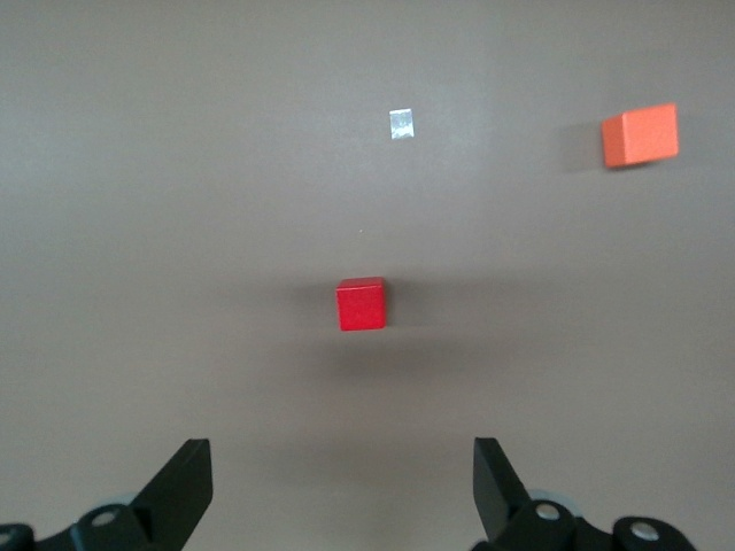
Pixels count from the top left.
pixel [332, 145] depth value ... 0.498 m
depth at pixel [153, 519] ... 0.113 m
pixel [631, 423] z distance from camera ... 0.534 m
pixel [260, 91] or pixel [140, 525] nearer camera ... Pixel [140, 525]
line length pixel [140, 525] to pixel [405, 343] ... 0.444 m
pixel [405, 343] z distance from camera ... 0.537 m
